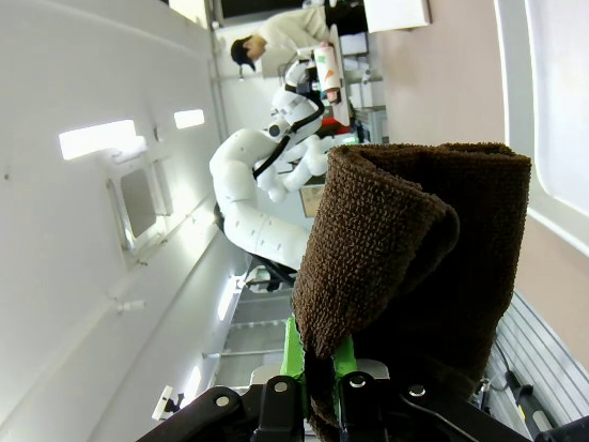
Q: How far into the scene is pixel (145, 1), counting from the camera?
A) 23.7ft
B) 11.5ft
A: B) 11.5ft
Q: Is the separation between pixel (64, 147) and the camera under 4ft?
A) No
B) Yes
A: A) No
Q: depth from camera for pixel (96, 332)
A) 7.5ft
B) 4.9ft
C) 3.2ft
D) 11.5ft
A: A) 7.5ft
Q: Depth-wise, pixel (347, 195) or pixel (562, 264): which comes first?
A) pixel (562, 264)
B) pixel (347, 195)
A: B) pixel (347, 195)
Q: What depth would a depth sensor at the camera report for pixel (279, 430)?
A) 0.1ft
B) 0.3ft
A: B) 0.3ft
